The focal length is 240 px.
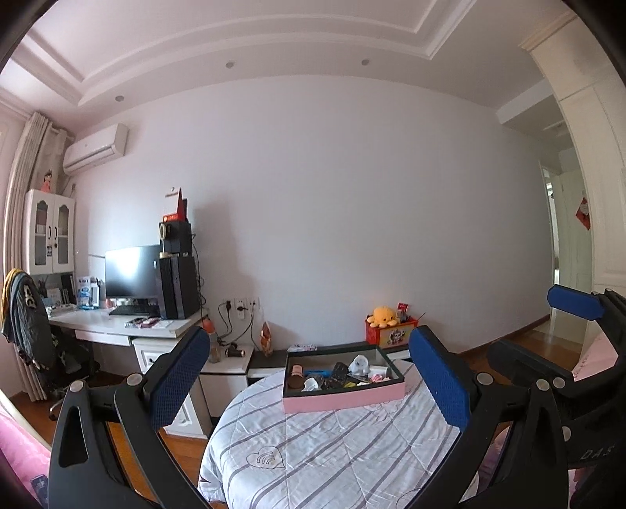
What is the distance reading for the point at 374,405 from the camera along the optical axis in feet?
1.491

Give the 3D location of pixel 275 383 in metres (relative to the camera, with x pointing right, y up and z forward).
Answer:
(-0.089, -0.345, 0.599)

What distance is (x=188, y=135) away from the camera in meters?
1.567

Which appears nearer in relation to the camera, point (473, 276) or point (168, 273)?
point (168, 273)

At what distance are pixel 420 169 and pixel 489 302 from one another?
138.0cm

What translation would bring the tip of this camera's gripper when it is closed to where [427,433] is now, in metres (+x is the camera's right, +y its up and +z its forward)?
(0.224, -0.293, 0.188)

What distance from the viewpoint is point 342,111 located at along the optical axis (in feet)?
5.463

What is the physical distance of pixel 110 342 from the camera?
0.965m

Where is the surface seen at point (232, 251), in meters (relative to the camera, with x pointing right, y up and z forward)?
(-0.504, 0.043, 1.583)

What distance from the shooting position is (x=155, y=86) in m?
1.355

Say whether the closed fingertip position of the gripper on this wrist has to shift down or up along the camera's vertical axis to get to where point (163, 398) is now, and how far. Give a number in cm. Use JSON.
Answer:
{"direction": "down", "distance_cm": 1.7}

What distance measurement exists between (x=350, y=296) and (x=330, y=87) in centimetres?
170.2

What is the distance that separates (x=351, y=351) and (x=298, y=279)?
3.120 feet

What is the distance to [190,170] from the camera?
61.74 inches

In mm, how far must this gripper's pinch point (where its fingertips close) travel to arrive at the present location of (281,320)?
1536

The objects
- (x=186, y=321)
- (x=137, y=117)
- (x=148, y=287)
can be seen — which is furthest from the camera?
(x=137, y=117)

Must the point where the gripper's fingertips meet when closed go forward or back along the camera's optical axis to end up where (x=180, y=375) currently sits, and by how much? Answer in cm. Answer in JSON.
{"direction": "back", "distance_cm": 5.1}

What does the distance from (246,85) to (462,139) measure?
203.1cm

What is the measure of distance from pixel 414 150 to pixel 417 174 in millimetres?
214

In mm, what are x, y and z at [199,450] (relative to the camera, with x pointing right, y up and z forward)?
(-611, -1094, 935)

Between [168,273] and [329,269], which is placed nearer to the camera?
[168,273]

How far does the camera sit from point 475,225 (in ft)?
5.732

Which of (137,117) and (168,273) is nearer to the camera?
(168,273)

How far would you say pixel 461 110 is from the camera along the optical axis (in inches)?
69.35

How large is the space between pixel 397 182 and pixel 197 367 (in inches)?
73.45

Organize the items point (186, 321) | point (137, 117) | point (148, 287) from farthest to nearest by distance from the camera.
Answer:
point (137, 117) > point (148, 287) > point (186, 321)

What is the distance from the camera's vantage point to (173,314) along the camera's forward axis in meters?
1.219
